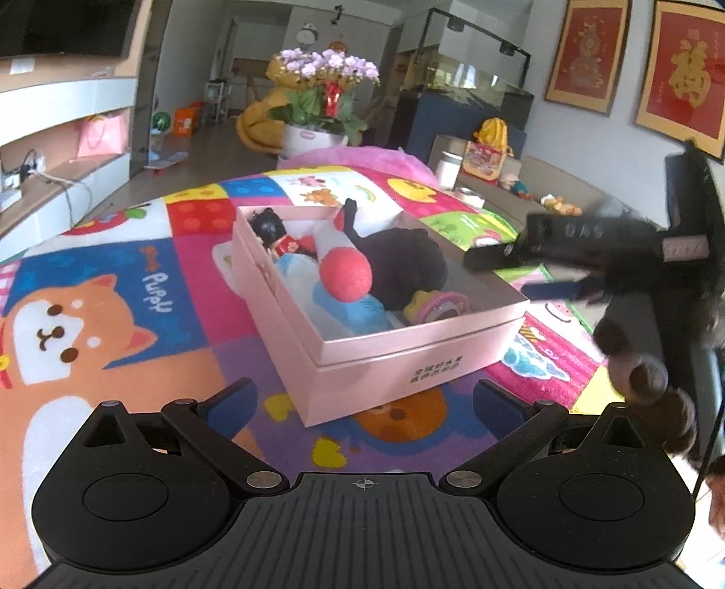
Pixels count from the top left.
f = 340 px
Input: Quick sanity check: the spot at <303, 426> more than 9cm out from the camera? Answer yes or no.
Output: yes
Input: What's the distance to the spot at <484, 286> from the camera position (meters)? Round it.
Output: ~0.29m
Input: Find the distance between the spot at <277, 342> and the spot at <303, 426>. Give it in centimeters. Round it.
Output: ~6cm
